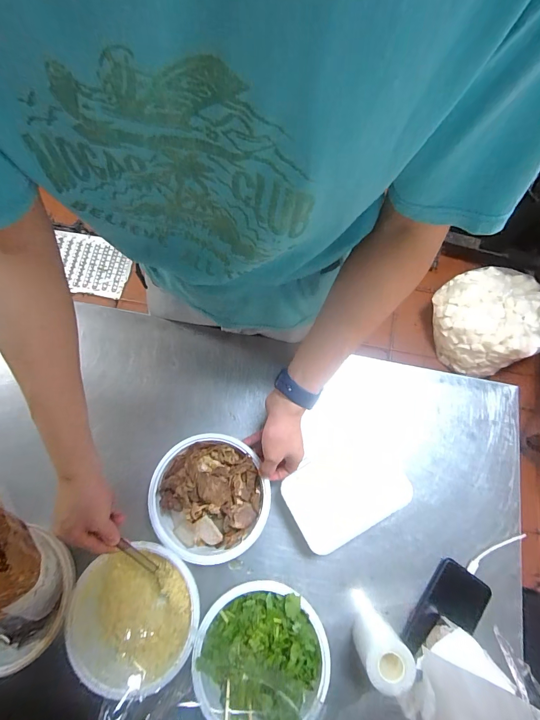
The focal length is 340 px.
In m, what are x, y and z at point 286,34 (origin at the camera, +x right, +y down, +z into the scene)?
(0.008, -0.156, 0.163)

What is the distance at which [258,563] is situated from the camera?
515mm

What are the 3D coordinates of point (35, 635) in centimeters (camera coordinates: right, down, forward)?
(-32.7, 38.5, 47.7)

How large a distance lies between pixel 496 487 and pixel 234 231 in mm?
558

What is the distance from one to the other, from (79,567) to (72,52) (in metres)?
0.593

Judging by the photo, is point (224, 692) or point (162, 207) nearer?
point (162, 207)

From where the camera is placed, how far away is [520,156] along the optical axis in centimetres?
23.5

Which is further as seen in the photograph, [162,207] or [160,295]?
[160,295]

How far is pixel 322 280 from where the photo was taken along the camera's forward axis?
1.406 feet

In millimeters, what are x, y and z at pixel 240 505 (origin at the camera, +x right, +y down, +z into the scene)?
(-42, 207, 486)

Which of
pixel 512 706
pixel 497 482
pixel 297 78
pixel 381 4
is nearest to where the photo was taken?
pixel 381 4

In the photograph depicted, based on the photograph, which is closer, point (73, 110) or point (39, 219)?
point (73, 110)

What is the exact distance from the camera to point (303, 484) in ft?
1.596

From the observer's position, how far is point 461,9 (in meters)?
0.154

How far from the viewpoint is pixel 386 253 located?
0.349 m

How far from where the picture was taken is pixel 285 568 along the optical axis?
514 millimetres

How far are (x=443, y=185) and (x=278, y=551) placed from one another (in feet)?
1.684

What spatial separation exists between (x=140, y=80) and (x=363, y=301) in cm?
26.7

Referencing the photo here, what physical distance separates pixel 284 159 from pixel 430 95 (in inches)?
3.50

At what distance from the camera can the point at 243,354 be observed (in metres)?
0.609

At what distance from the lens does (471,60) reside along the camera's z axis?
6.82 inches

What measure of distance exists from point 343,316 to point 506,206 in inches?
6.89

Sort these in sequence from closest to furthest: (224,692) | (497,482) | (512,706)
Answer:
(512,706) → (224,692) → (497,482)
